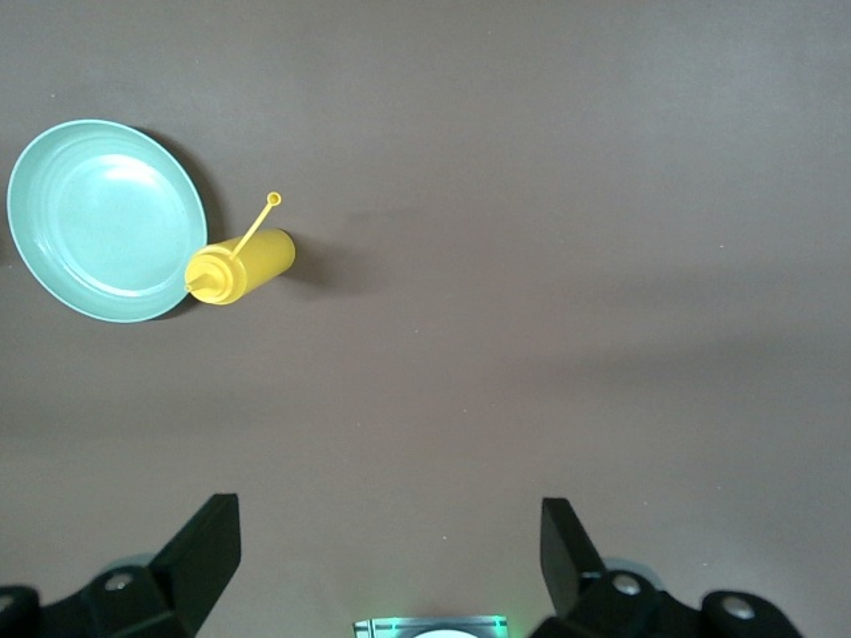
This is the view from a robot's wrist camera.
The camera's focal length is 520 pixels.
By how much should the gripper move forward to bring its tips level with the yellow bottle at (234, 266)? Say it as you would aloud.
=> Twenty-four centimetres.
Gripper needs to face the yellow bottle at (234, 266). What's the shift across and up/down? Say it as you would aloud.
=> Fourteen centimetres left; seven centimetres up.
